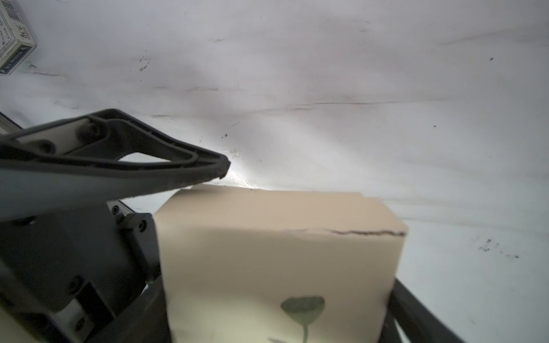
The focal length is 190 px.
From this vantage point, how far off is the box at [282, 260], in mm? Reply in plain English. Somewhere near 68 millimeters.
